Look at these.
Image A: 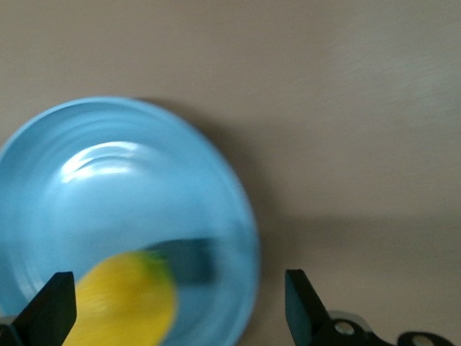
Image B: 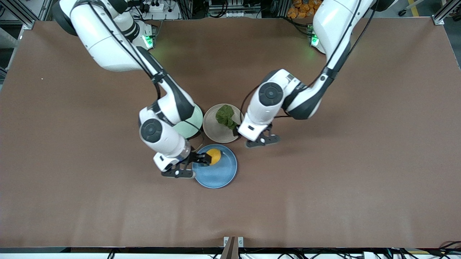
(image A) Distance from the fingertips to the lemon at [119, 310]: 5.2 centimeters.
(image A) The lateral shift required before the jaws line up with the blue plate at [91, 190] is 6.7 centimeters left.
